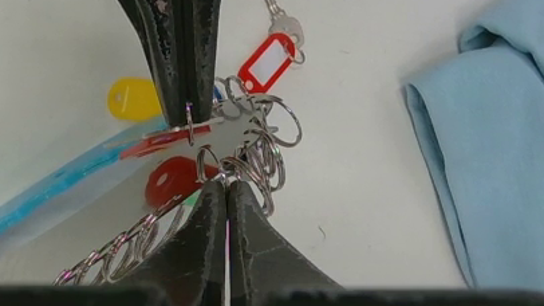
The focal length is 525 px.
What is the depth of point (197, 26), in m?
0.128
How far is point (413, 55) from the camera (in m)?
0.389
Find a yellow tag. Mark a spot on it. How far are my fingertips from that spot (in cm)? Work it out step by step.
Where the fingertips would meet: at (229, 191), depth: about 14.9 cm
Yellow tag: at (131, 95), depth: about 28.2 cm
Ahead = object depth - fingertip depth = 28.2 - 14.9 = 13.3 cm
Right of the fingertips: about -5.4 cm
Down from the fingertips: about -3.6 cm
Distance = sqrt(ahead^2 + right^2 + down^2) = sqrt(13.3^2 + (-5.4)^2 + (-3.6)^2) = 14.8 cm
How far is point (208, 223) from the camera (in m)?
0.108
